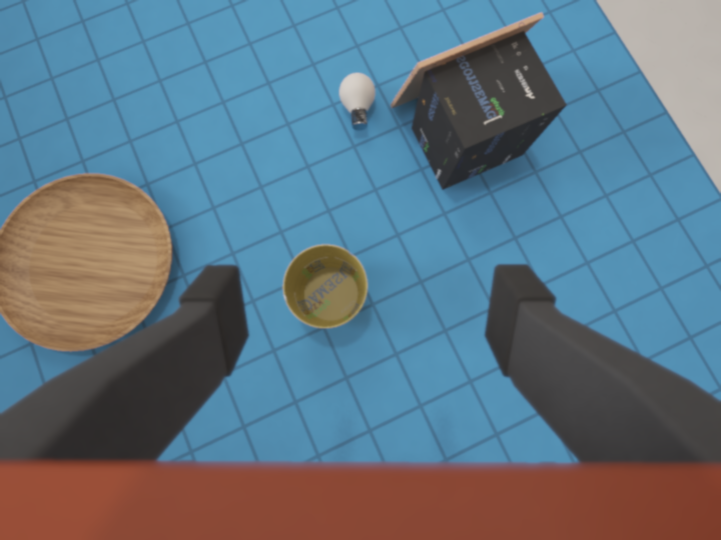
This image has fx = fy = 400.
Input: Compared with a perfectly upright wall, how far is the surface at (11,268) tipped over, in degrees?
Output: 53°
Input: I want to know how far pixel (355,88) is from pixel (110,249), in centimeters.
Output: 30 cm
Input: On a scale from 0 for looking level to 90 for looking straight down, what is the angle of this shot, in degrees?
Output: 81°
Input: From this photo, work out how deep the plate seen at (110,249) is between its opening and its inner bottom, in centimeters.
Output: 2 cm
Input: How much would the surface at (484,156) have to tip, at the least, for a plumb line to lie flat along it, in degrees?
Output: 0°
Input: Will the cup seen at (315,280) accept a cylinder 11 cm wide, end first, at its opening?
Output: no
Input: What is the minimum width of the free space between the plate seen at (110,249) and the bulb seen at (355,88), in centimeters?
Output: 21 cm
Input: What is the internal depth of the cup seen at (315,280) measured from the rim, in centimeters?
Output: 6 cm
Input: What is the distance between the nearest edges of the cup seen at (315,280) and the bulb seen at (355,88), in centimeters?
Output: 14 cm
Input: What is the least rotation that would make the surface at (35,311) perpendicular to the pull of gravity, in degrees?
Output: 29°
